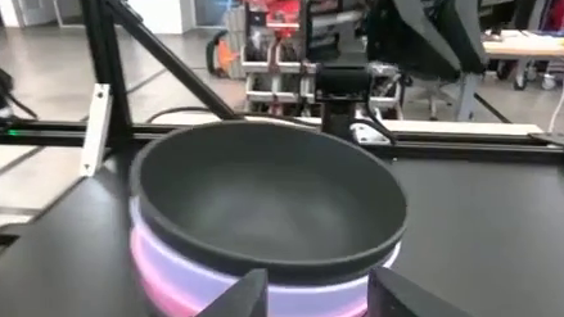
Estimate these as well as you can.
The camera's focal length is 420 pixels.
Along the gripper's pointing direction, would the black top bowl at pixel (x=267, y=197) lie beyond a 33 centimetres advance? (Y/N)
N.
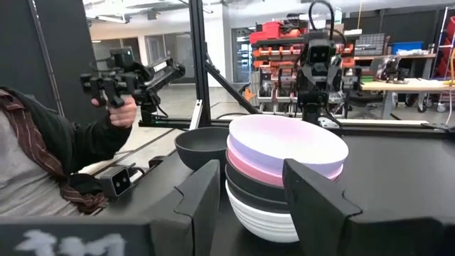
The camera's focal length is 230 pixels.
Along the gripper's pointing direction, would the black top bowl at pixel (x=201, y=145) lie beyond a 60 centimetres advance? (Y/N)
N.
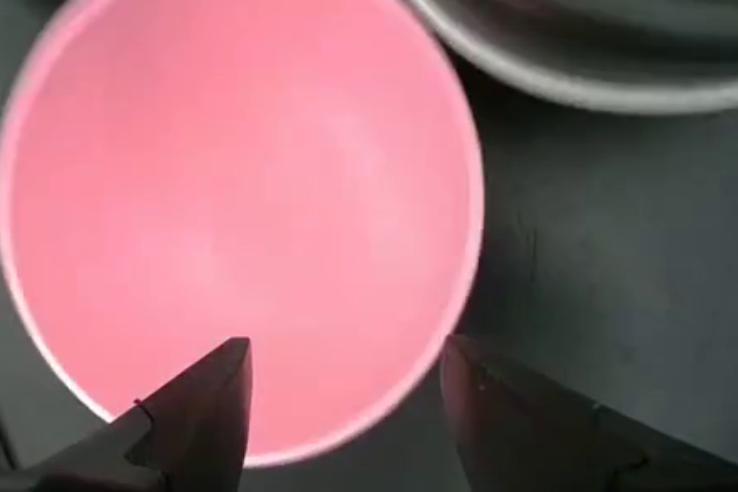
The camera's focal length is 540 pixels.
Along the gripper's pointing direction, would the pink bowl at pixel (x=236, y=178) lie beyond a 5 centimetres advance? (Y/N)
Y.
